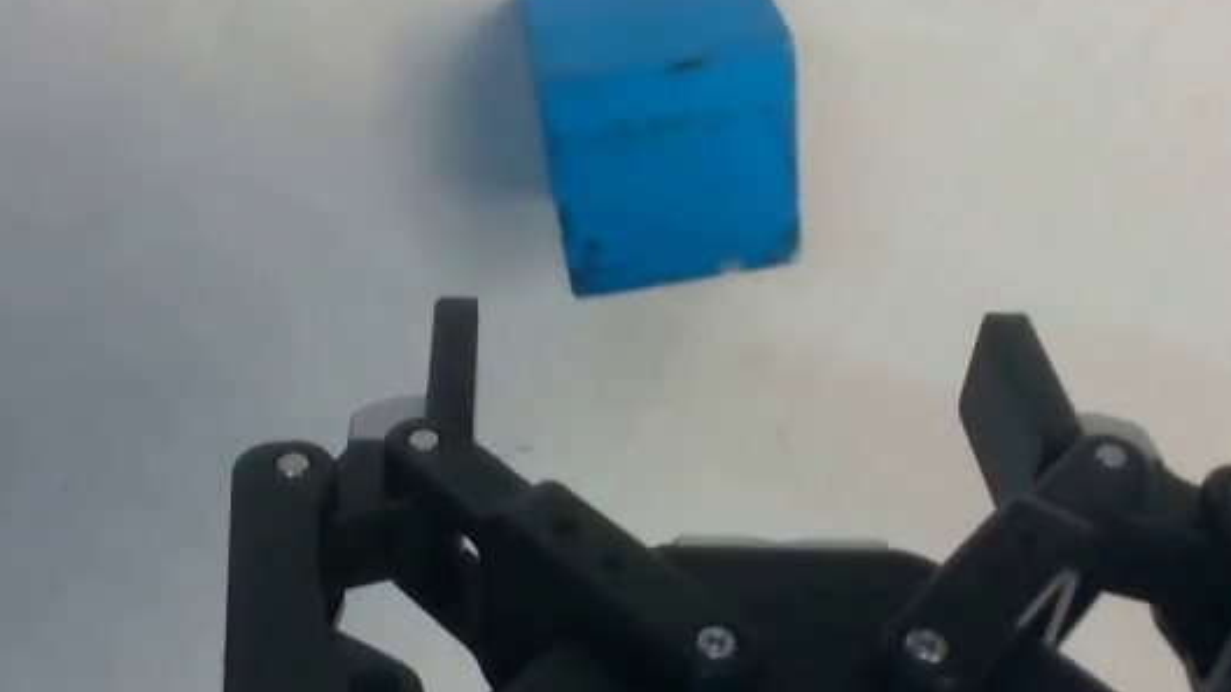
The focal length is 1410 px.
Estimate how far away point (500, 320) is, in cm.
36.4
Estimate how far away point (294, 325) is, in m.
0.36
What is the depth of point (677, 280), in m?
0.30
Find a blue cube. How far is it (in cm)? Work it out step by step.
Position in the image: (663, 122)
Endpoints: (544, 143), (795, 102)
Size in pixels = sqrt((795 - 544)^2 + (143 - 102)^2) = 254 px
Real size ≈ 5.0 cm
Distance = focal length * real size / size in pixels = 1410 * 5.0 / 254 = 27.8 cm
